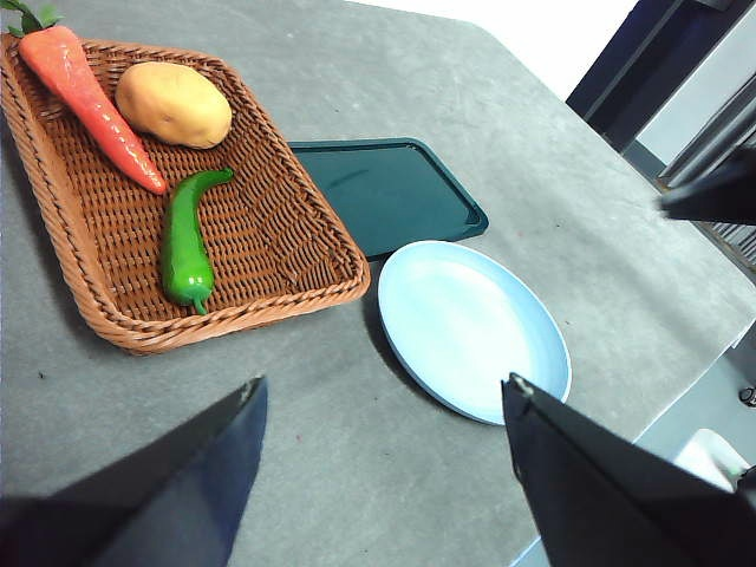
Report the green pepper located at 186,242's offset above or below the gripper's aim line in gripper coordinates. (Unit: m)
down by 0.032 metres

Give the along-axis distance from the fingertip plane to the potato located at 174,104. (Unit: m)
0.349 metres

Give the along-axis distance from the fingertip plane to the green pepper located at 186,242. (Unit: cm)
25.3 centimetres

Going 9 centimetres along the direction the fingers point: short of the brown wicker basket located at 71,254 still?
yes

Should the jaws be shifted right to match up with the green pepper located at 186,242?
no

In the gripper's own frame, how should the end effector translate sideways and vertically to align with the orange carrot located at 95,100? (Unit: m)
left by 0.214 metres and up by 0.059 metres

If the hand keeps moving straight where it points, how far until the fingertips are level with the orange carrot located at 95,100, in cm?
31.1 centimetres

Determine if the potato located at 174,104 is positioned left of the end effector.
yes

